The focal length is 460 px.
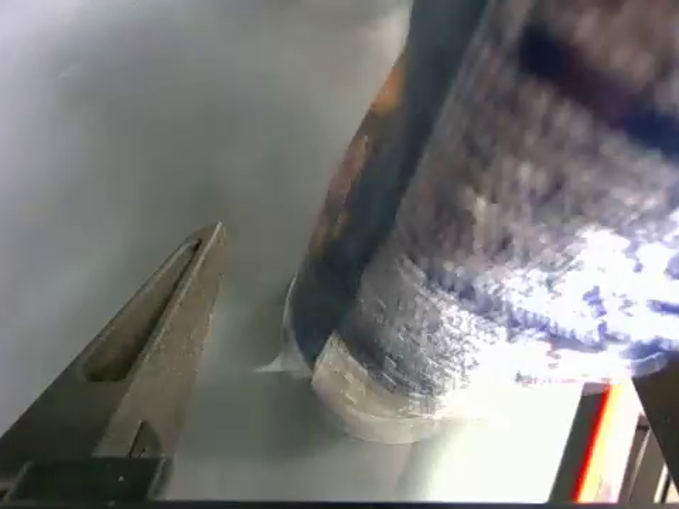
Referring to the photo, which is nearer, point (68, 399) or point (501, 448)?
point (68, 399)

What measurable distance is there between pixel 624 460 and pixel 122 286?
7.04 inches

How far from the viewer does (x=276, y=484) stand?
141 millimetres

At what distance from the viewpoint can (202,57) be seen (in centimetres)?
20.5

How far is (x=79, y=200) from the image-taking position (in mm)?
177

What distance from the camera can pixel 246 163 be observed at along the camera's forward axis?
185 mm

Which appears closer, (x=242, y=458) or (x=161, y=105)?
(x=242, y=458)

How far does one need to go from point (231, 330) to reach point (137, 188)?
0.217 ft

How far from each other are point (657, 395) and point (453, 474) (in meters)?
0.071

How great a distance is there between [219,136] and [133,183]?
0.121 feet

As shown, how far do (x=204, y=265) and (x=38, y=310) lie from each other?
84mm

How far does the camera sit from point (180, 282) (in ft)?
0.341

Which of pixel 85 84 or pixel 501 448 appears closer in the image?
pixel 501 448

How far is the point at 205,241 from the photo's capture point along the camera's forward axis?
117 mm

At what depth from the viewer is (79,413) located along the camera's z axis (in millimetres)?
73

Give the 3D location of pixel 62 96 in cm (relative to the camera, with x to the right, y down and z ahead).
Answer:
(-10.8, -6.2, 19.2)

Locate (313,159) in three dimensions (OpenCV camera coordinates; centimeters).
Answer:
(-1.0, -3.8, 18.7)

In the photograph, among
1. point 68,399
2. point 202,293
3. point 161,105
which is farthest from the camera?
point 161,105

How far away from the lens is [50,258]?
0.551ft

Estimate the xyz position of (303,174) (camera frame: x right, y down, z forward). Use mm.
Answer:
(-14, -31, 184)

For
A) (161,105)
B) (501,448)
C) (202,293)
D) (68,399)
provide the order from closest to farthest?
(68,399) → (202,293) → (501,448) → (161,105)

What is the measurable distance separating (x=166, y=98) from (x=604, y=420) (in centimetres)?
20.4

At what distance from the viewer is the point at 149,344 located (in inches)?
3.42
